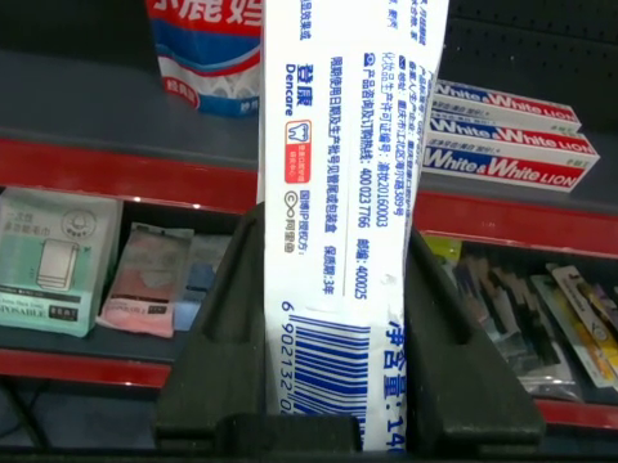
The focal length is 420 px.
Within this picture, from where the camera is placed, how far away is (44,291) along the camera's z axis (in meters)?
0.638

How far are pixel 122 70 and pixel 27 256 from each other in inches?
15.17

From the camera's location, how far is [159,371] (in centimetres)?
65.6

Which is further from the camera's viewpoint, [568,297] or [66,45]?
[568,297]

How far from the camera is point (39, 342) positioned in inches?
24.92

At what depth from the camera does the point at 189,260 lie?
0.746 m

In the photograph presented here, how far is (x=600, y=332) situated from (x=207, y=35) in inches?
33.52

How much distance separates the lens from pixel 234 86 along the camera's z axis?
1.266ft

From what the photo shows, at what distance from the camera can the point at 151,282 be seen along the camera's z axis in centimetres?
70.1

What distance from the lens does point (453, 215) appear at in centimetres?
39.1

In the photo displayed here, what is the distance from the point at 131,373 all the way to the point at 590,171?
0.669 metres

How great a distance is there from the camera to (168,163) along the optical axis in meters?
0.346

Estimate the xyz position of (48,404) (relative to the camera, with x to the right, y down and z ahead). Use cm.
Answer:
(-60.0, 39.8, 93.5)

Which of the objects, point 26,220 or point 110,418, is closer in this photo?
point 26,220

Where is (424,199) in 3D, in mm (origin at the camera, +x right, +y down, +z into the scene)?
(100, -27, 382)

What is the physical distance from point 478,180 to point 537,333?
50.1 cm

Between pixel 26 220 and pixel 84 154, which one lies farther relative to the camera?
pixel 26 220
